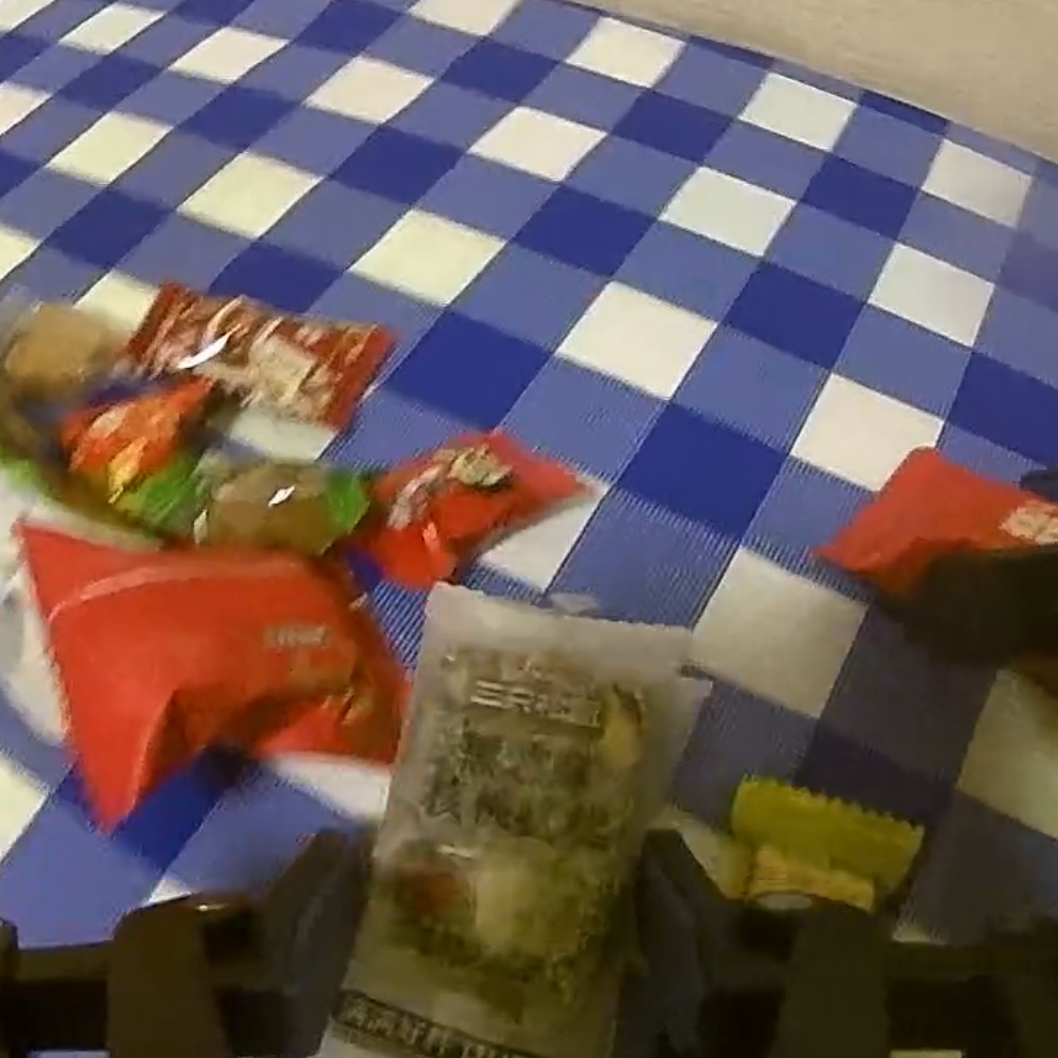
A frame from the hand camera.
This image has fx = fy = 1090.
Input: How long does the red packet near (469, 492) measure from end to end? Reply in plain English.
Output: The longest visible dimension of the red packet near (469, 492) is 3.8 cm.
